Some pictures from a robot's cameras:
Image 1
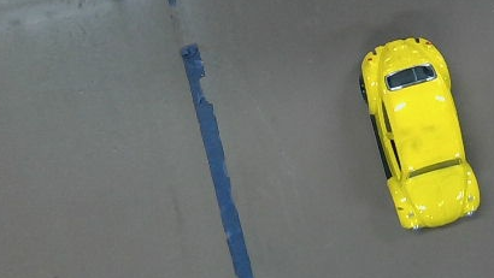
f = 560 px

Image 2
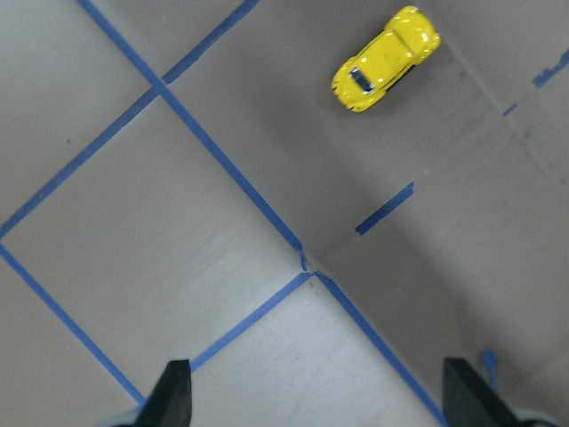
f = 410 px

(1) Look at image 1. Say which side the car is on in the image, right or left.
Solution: right
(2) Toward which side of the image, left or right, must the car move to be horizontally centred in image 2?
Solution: left
